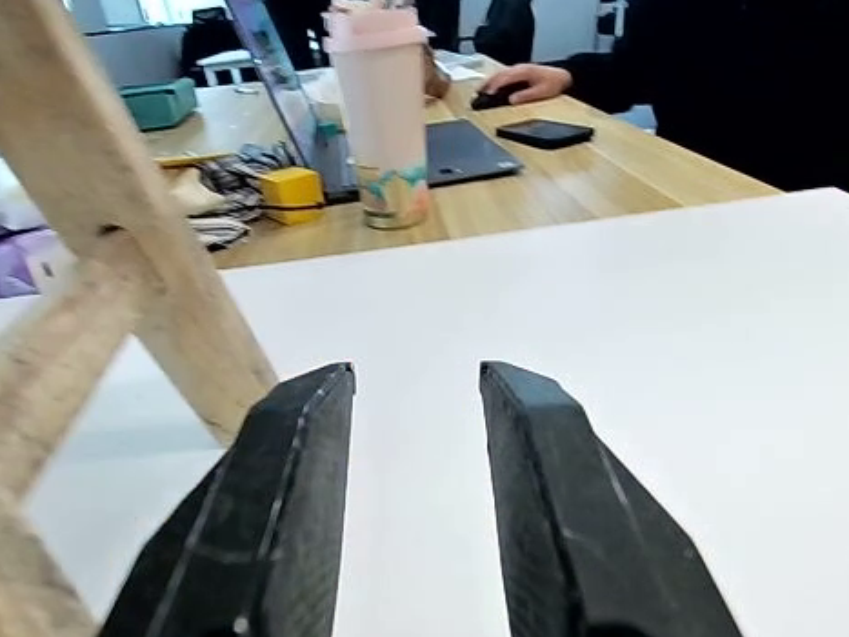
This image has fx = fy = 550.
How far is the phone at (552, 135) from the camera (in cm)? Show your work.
Real span ≈ 13.1 cm
Edges: (499, 128), (589, 140)
Span in pixels = √((589 − 499)² + (140 − 128)²) = 91 px
Depth = focal length × real span / span in pixels = 550 × 13.1 / 91 = 79.2 cm
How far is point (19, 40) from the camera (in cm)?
14.5
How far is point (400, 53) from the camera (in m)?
0.463
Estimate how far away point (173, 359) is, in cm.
21.5
